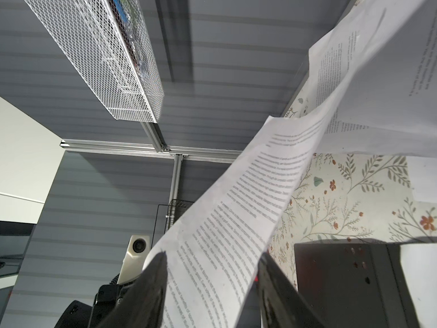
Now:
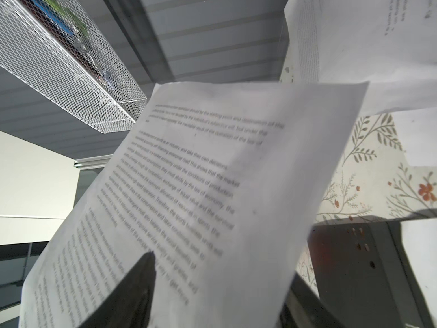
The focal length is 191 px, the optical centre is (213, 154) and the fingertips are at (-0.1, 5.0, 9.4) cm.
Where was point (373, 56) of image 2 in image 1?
[395, 110]
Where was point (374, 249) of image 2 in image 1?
[371, 267]
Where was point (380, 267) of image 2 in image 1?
[375, 283]
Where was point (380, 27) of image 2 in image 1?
[405, 89]
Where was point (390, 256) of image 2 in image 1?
[386, 273]
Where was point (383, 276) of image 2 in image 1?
[377, 290]
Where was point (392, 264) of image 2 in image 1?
[387, 280]
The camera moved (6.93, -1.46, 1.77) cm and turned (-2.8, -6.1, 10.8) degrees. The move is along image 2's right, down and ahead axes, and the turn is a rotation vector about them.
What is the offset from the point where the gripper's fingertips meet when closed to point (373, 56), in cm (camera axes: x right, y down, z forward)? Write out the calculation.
In image 1: (395, 110)
Lens distortion: small
With the camera's turn undone = (395, 110) rotated by (2.8, 6.1, -10.8) degrees = (428, 54)
Disparity in x = 428 - 373 = 55 px
Pixels from centre = 428 - 213 = 215 px
Depth = (focal length * move right - pixels from centre * move ahead) / disparity = (191 * 6.93 - 215 * 1.77) / 55 = (1323.63 - 380.55) / 55 = 943.08 / 55 = 17.1 cm
Right of the camera ≈ 14.4 cm
Down from the camera ≈ -8.3 cm
Offset = (right, down, depth) - fingertips = (14.4, -8.3, 17.1) - (-0.1, 5.0, 9.4) = (14.5, -13.3, 7.7) cm
If I closed now, would that point be between the fingertips? no
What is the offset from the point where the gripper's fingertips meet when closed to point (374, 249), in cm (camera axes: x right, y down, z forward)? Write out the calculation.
In image 1: (371, 267)
Lens distortion: small
With the camera's turn undone = (371, 267) rotated by (2.8, 6.1, -10.8) degrees = (424, 230)
Disparity in x = 424 - 374 = 50 px
Pixels from centre = 424 - 213 = 211 px
Depth = (focal length * move right - pixels from centre * move ahead) / disparity = (191 * 6.93 - 211 * 1.77) / 50 = (1323.63 - 373.47) / 50 = 950.16 / 50 = 19.0 cm
Right of the camera ≈ 16.2 cm
Down from the camera ≈ 8.8 cm
Offset = (right, down, depth) - fingertips = (16.2, 8.8, 19.0) - (-0.1, 5.0, 9.4) = (16.3, 3.8, 9.6) cm
If I closed now, would that point be between the fingertips? no
